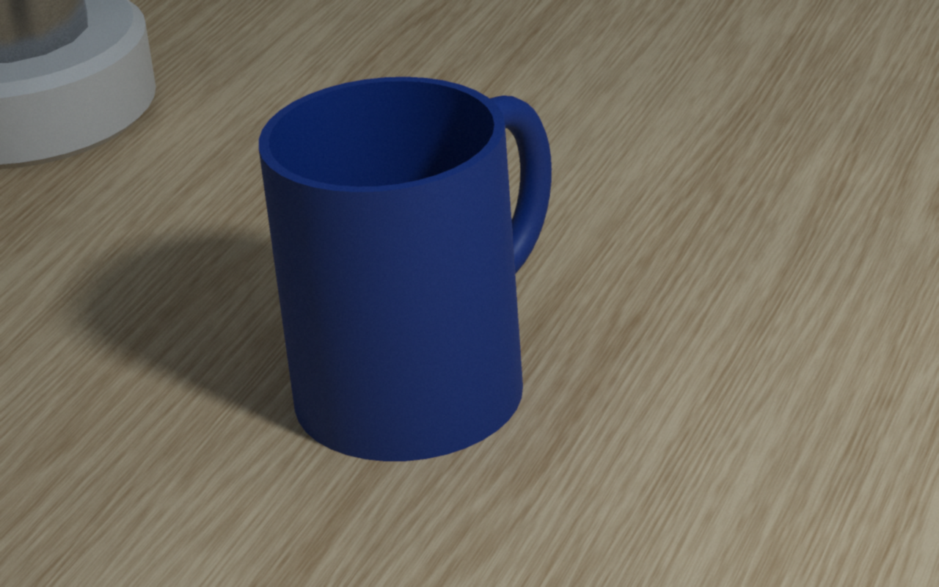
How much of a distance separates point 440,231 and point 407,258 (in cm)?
1.2

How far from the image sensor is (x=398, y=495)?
0.61m

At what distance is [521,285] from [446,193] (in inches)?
4.91

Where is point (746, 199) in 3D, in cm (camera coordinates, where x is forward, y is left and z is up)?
(74.2, -9.6, 3.3)

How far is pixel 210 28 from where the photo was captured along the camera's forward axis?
2.938ft

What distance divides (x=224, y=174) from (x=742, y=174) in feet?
0.62

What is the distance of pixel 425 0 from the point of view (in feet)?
2.97

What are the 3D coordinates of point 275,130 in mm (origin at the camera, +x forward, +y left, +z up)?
(616, 56, 47)

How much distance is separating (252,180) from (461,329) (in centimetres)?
19.4

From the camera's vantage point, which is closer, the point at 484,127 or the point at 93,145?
the point at 484,127

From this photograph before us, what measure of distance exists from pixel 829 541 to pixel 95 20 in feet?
1.26

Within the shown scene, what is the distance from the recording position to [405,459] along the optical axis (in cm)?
62.5

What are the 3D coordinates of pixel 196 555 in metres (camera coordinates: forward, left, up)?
(0.594, 0.076, -0.073)

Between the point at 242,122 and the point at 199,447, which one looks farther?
the point at 242,122

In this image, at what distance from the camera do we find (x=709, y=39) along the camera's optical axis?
853mm

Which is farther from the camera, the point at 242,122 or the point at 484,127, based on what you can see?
the point at 242,122

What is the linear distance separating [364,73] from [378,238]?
0.27m

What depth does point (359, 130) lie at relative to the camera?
2.106ft

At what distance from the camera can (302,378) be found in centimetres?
62.8

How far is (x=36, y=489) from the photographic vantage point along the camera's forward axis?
62.6cm

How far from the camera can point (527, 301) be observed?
0.69 metres
